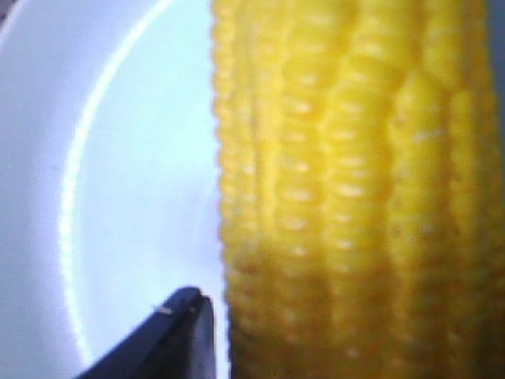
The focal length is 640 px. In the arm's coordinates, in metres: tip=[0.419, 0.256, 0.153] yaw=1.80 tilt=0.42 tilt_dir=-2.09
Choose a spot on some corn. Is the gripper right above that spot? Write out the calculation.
Corn: at (366, 240)
Going straight down, the gripper lands at: (365, 331)
Gap right in the image ≈ 0.009 m
Gap up in the image ≈ 0.022 m
Image right, in the arm's axes = (cos(yaw), sin(yaw)) = (cos(1.80), sin(1.80)) = (-0.227, 0.974)
Image up, in the arm's axes = (-sin(yaw), cos(yaw)) = (-0.974, -0.227)
Move = gap right · image right + gap up · image up = 0.009 · (-0.227, 0.974) + 0.022 · (-0.974, -0.227) = (-0.023, 0.004) m
Target = tip + move = (0.419, 0.256) + (-0.023, 0.004) = (0.396, 0.260) m
Distance to move = √((-0.023)² + 0.004²) = 0.023 m
Lined up (within 0.02 m)? 0.023 ≥ 0.02, so no
